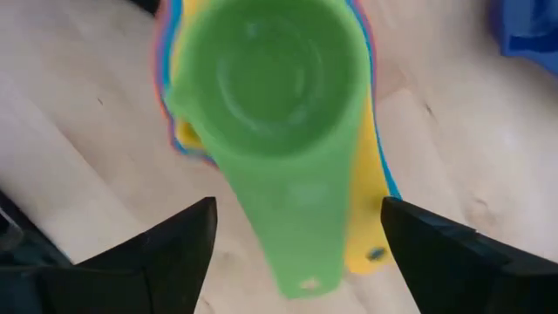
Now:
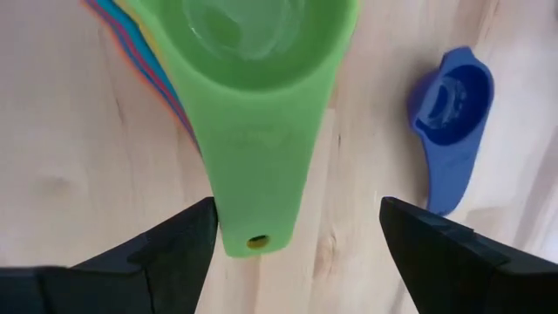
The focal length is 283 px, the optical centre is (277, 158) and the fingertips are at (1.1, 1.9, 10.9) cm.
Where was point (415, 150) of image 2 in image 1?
[531, 70]
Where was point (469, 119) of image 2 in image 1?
out of view
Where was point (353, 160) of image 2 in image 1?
[458, 119]
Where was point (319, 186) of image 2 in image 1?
[432, 161]
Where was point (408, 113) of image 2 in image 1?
[497, 40]
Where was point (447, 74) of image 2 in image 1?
out of view
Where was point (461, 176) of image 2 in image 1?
out of view
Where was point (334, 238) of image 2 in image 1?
[482, 203]
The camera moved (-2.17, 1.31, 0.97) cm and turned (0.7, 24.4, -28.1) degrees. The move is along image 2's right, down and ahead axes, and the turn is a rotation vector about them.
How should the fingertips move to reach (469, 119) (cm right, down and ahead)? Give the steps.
In image 1: out of view, so can't triangulate
Depth ≈ 18.4 cm
Right of the camera = (x - centre x) · depth / focal length = (469 - 277) · 18.4 / 283 = 12.5 cm
Down from the camera = (y - centre y) · depth / focal length = (119 - 158) · 18.4 / 283 = -2.5 cm
Offset = (right, down, depth) - fingertips = (12.5, -2.5, 18.4) - (1.1, 1.9, 10.9) = (11.4, -4.4, 7.5) cm
Between the fingers? no
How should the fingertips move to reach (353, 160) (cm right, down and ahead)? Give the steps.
In image 1: (458, 119)
Lens distortion: small
Without the rotation = (458, 119) rotated by (-0.7, -24.4, 28.1) degrees = (318, 178)
Disparity in x = 318 - 353 = -35 px
Pixels from centre = 318 - 277 = 41 px
Depth = (focal length · move right - pixels from centre · move ahead) / disparity = (283 · (-2.17) - 41 · 0.97) / (-35) = (-614.11 - 39.77) / (-35) = -653.88 / (-35) = 18.7 cm
Right of the camera = (x - centre x) · depth / focal length = (353 - 277) · 18.7 / 283 = 5.0 cm
Down from the camera = (y - centre y) · depth / focal length = (160 - 158) · 18.7 / 283 = 0.1 cm
Offset = (right, down, depth) - fingertips = (5.0, 0.1, 18.7) - (1.1, 1.9, 10.9) = (3.9, -1.8, 7.8) cm
Between the fingers? no
